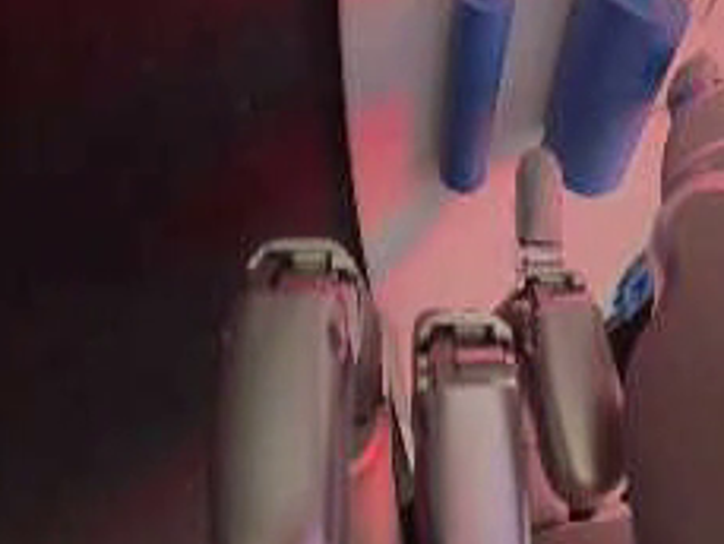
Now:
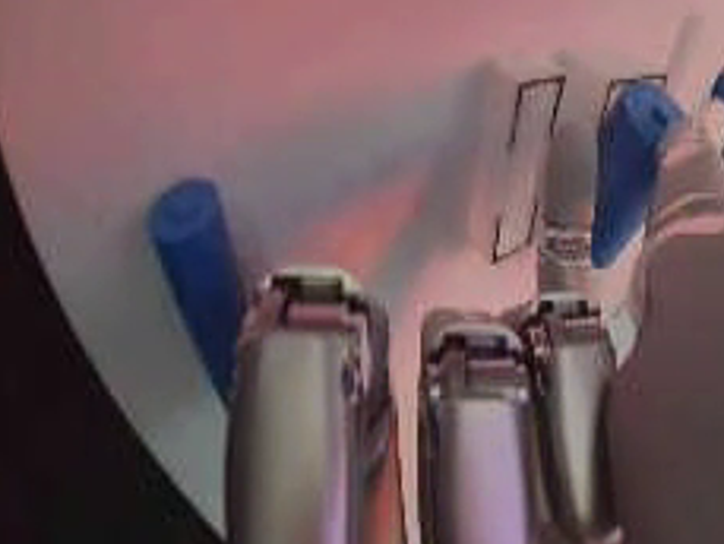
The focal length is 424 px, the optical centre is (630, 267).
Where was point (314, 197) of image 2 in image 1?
[534, 20]
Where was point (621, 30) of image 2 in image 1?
out of view
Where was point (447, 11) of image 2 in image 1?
out of view
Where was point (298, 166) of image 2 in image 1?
out of view
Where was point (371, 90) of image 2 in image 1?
out of view
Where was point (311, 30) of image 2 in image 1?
out of view
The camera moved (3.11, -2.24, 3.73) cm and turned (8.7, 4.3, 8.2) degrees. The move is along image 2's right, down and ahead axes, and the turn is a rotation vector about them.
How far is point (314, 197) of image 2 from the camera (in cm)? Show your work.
In image 1: (534, 20)
Lens distortion: too large to triangulate
Depth by eye ≈ 8.4 cm
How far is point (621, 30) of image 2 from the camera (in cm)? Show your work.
In image 1: out of view, so can't triangulate
Depth by eye ≈ 15.4 cm
